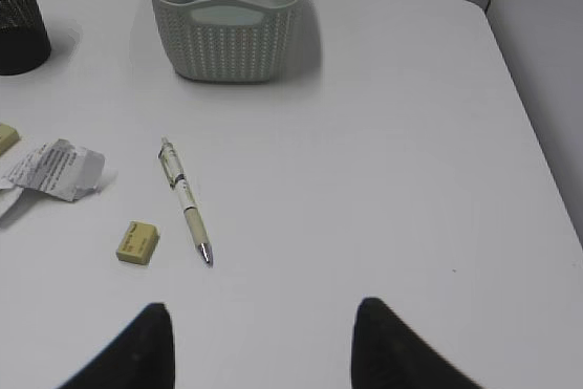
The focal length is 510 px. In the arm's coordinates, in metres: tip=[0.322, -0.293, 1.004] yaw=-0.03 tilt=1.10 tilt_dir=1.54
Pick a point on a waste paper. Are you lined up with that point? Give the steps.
Waste paper: at (44, 172)
Where the gripper would land if lowered vertically: below the picture
Error right in the picture ≈ -0.172 m
Error up in the picture ≈ 0.246 m
Picture right, in the arm's axes = (cos(yaw), sin(yaw)) = (cos(-0.03), sin(-0.03)) = (1.000, -0.030)
Picture up, in the arm's axes = (-sin(yaw), cos(yaw)) = (0.030, 1.000)
Move = error right × picture right + error up × picture up = -0.172 × (1.000, -0.030) + 0.246 × (0.030, 1.000) = (-0.165, 0.251) m
New position = tip + move = (0.322, -0.293) + (-0.165, 0.251) = (0.157, -0.042) m
Length of the move = √((-0.165)² + 0.251²) = 0.300 m
Lined up (within 0.02 m)? 0.300 ≥ 0.02, so no
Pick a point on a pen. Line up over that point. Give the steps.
Pen: at (186, 198)
Where the gripper would land if lowered vertically: below the picture
Error right in the picture ≈ -0.060 m
Error up in the picture ≈ 0.236 m
Picture right, in the arm's axes = (cos(yaw), sin(yaw)) = (cos(-0.03), sin(-0.03)) = (1.000, -0.030)
Picture up, in the arm's axes = (-sin(yaw), cos(yaw)) = (0.030, 1.000)
Move = error right × picture right + error up × picture up = -0.060 × (1.000, -0.030) + 0.236 × (0.030, 1.000) = (-0.053, 0.238) m
New position = tip + move = (0.322, -0.293) + (-0.053, 0.238) = (0.269, -0.055) m
Length of the move = √((-0.053)² + 0.238²) = 0.244 m
Lined up before moving (within 0.02 m)? 0.244 ≥ 0.02, so no
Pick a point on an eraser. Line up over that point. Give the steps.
Eraser: at (137, 240)
Where the gripper would land if lowered vertically: below the picture
Error right in the picture ≈ -0.094 m
Error up in the picture ≈ 0.189 m
Picture right, in the arm's axes = (cos(yaw), sin(yaw)) = (cos(-0.03), sin(-0.03)) = (1.000, -0.030)
Picture up, in the arm's axes = (-sin(yaw), cos(yaw)) = (0.030, 1.000)
Move = error right × picture right + error up × picture up = -0.094 × (1.000, -0.030) + 0.189 × (0.030, 1.000) = (-0.088, 0.192) m
New position = tip + move = (0.322, -0.293) + (-0.088, 0.192) = (0.234, -0.101) m
Length of the move = √((-0.088)² + 0.192²) = 0.211 m
Lined up before moving (within 0.02 m)? 0.211 ≥ 0.02, so no
